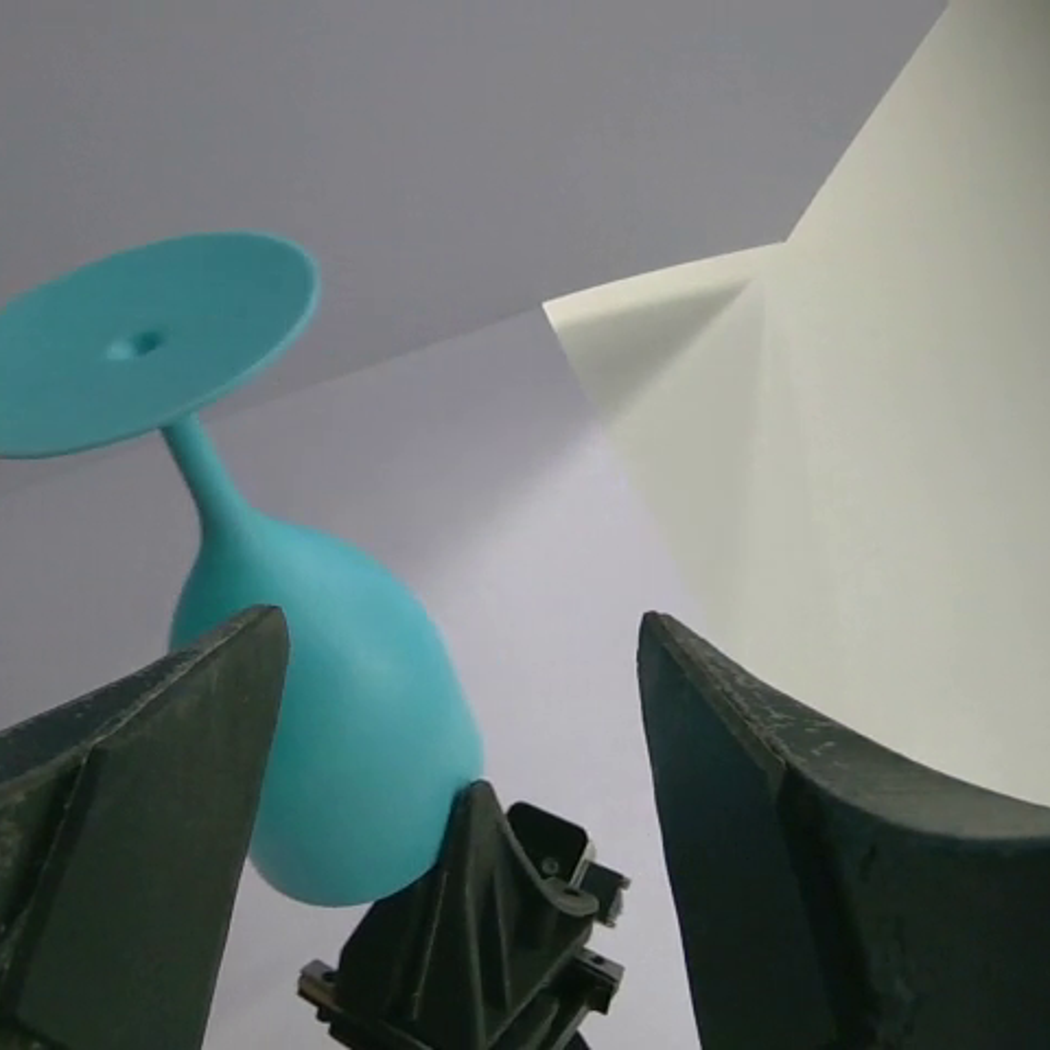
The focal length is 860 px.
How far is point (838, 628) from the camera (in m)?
0.960
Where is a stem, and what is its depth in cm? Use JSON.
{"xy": [222, 508], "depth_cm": 18.5}
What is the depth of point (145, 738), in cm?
9.3
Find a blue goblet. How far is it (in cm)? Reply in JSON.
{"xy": [110, 355], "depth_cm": 15.6}
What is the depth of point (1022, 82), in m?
1.308
